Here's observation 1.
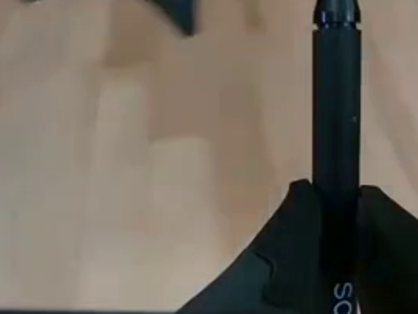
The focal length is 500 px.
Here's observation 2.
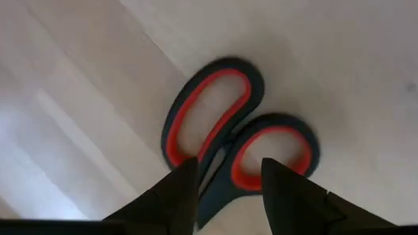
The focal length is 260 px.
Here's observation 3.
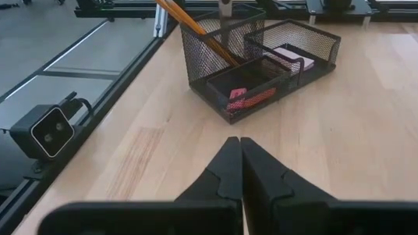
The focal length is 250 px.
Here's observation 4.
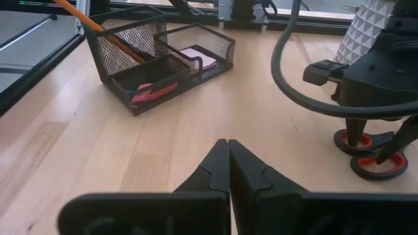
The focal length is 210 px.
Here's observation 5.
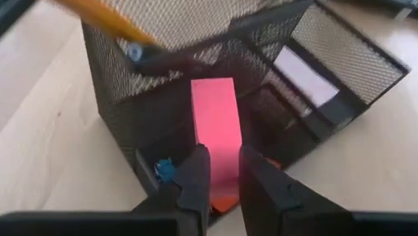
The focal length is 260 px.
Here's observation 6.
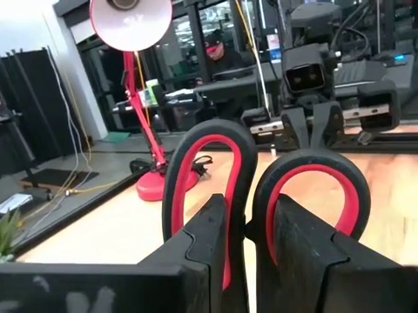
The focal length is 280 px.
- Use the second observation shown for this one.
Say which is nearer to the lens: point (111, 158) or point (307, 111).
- point (307, 111)
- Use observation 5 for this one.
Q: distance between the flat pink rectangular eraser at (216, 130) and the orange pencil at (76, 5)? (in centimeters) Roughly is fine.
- 7 centimetres
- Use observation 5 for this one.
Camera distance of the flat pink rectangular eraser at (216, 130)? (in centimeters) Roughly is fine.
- 11 centimetres
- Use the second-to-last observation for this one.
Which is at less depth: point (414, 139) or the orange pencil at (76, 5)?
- the orange pencil at (76, 5)
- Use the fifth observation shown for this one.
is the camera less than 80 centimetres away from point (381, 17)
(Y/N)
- Y
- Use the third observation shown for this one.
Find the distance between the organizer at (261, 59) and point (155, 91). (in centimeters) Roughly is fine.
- 16 centimetres
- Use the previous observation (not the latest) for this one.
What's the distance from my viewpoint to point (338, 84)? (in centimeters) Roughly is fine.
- 25 centimetres
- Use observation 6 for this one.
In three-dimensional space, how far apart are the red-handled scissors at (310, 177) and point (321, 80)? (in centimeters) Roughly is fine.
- 27 centimetres
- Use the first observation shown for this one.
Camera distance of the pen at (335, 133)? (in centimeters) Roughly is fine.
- 9 centimetres
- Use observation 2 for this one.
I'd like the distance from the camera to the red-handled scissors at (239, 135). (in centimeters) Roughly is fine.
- 13 centimetres
